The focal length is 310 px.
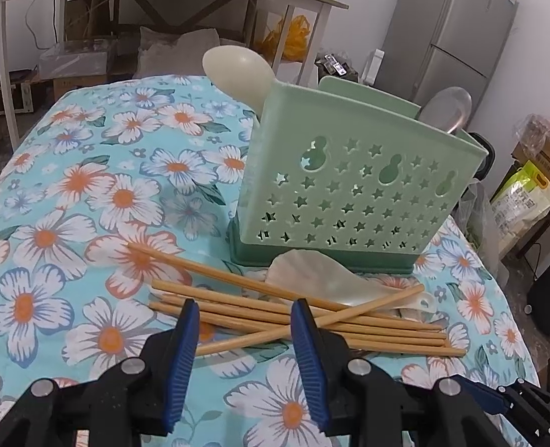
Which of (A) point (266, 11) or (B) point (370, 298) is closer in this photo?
(B) point (370, 298)

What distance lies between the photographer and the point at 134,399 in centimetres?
6.2

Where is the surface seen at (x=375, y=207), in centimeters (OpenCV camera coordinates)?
(7.6, -1.2, 22.2)

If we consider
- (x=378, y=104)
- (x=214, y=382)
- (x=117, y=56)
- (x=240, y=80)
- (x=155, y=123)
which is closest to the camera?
(x=214, y=382)

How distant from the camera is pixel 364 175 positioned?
202mm

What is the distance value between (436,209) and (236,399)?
211 mm

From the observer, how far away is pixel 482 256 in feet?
3.340

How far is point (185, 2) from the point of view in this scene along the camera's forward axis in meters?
1.413

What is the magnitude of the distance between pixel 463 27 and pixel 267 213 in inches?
80.28

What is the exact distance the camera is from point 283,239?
22.9cm

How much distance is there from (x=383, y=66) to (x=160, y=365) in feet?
7.817

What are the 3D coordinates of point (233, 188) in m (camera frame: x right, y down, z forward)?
(-0.040, -0.034, 0.294)

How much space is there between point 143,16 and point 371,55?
158.0 centimetres

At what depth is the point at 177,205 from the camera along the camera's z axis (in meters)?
0.246

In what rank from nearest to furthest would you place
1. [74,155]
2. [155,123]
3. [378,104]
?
[378,104], [74,155], [155,123]

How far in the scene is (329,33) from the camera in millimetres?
1891

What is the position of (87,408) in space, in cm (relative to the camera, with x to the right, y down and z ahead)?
(-4.7, 4.8, 5.8)

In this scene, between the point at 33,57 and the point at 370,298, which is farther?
the point at 33,57

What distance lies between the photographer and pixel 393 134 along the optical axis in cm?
18.1

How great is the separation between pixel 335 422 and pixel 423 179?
194 mm

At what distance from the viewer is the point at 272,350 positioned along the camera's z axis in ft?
0.599

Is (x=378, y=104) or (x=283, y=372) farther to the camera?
(x=378, y=104)

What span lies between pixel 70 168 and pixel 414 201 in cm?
30.4
